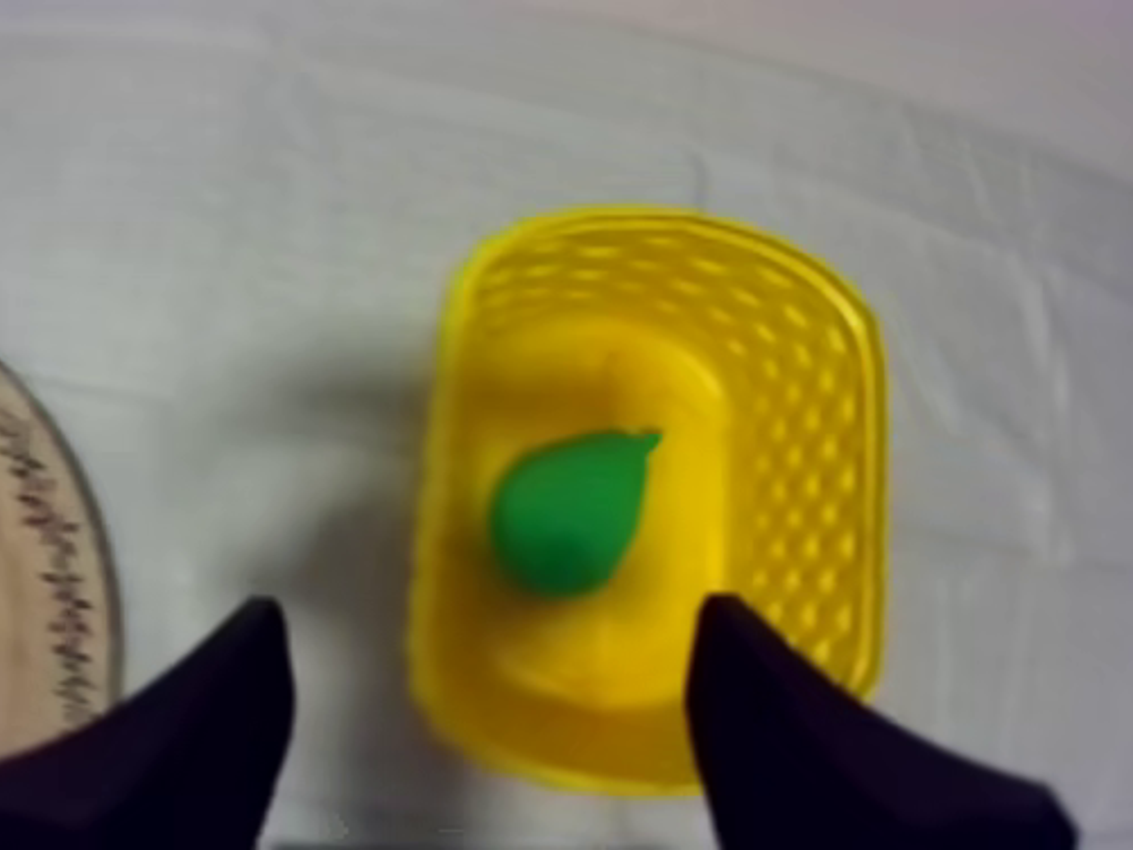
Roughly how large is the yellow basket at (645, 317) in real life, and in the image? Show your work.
Physical size ≈ 24.1 cm
Edge pixels: (630, 792), (683, 211)
Apparent size = √((683 − 630)² + (792 − 211)²) = 583 px
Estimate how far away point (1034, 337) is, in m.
0.497
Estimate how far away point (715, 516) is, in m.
0.439
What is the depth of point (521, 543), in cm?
37.7
